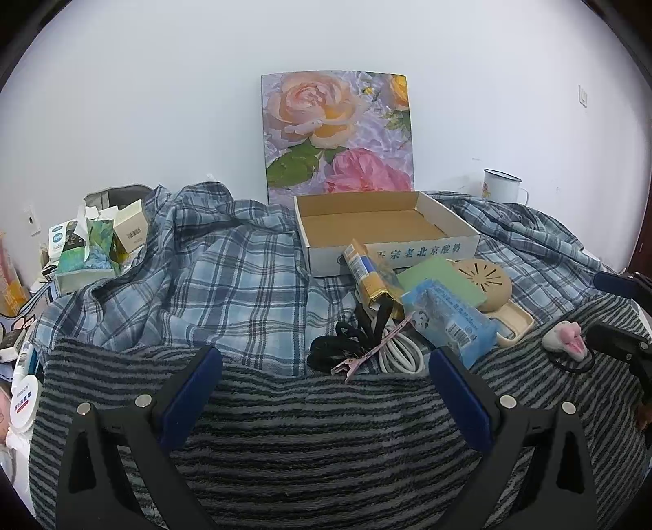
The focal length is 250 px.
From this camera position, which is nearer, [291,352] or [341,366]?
[341,366]

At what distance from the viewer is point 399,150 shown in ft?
1.458

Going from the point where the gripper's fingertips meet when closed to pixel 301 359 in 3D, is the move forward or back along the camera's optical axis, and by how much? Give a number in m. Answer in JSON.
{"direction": "forward", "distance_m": 0.062}

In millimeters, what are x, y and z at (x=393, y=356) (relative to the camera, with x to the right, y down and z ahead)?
(49, 59, 171)

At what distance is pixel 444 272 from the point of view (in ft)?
0.806

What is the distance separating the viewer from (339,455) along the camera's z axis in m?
0.102

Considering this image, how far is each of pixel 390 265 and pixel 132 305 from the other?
0.301m

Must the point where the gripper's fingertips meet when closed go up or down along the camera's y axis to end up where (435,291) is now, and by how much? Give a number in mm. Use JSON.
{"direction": "up", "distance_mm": 21}

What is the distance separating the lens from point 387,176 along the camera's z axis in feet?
1.516

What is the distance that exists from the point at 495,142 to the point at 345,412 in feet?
2.466

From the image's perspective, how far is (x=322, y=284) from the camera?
27.9 centimetres

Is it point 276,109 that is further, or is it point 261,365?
point 276,109

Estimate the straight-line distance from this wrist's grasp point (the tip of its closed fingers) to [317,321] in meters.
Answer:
0.084

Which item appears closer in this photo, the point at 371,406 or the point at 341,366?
the point at 371,406

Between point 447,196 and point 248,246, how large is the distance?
38.3cm

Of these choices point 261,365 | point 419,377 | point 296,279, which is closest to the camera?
point 419,377

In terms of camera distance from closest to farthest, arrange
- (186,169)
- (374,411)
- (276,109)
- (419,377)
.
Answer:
1. (374,411)
2. (419,377)
3. (276,109)
4. (186,169)

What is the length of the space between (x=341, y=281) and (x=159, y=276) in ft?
0.709

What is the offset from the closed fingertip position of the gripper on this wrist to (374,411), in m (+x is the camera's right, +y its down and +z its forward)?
(0.029, 0.046, 0.000)

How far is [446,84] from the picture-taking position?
41.9cm

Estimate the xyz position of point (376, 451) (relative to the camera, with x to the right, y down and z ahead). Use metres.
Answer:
(0.027, 0.095, 0.108)

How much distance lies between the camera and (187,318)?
23.6 centimetres

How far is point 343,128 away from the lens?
422 millimetres

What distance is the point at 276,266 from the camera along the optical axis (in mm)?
312

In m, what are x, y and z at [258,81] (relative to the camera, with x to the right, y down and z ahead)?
(-0.136, -0.388, 0.377)

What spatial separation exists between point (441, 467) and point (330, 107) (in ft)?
1.739

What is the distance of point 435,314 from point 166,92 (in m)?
0.615
